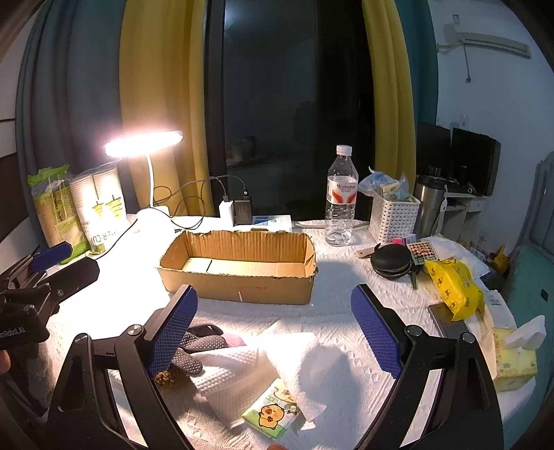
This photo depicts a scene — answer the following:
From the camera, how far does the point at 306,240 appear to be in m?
0.40

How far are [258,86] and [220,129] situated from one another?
24.6 centimetres

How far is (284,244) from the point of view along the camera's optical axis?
1.355 ft

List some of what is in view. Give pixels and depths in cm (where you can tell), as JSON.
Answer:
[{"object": "cartoon tissue packet", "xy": [270, 415]}, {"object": "open cardboard box", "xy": [239, 287], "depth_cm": 30.9}]

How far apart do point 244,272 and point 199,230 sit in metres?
0.22

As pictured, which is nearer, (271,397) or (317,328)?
(271,397)

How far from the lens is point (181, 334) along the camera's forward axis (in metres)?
0.09

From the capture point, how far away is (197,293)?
1.074 ft

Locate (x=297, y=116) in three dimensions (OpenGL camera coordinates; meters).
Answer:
(0.099, 0.476, -0.839)

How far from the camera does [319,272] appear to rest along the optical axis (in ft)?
1.32

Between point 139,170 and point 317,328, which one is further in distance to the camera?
point 139,170

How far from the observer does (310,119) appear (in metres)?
0.85

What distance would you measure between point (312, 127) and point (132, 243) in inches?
32.72

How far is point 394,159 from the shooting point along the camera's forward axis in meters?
0.87

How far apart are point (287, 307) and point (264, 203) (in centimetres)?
71.6

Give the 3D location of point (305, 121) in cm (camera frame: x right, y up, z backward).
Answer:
(13.6, 46.2, -85.3)

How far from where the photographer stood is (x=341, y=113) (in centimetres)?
85.8

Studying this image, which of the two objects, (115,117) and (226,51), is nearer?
(115,117)
